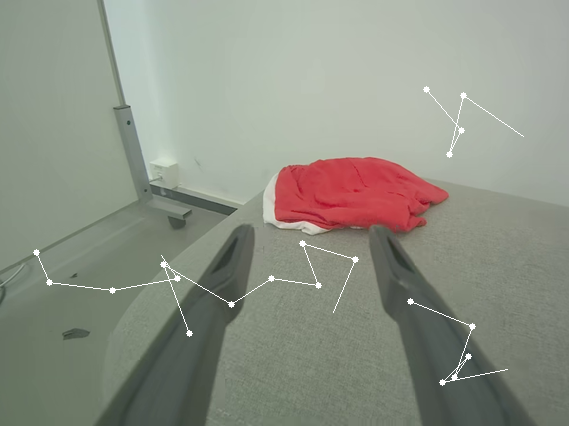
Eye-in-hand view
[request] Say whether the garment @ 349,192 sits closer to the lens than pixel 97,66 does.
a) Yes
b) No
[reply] a)
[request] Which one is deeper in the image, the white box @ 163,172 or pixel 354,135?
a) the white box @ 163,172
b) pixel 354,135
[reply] a)
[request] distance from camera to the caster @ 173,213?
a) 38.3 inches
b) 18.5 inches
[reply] a)
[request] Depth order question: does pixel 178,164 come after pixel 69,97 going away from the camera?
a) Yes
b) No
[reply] a)
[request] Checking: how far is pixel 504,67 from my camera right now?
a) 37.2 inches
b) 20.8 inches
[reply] b)
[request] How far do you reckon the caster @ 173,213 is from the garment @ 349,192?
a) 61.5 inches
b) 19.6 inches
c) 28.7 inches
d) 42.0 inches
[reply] c)
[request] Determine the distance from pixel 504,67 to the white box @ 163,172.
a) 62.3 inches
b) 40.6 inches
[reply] b)
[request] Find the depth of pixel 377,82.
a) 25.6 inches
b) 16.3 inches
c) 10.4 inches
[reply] a)
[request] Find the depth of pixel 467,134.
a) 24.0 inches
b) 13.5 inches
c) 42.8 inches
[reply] a)
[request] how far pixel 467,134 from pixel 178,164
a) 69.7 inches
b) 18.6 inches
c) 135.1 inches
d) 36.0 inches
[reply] d)
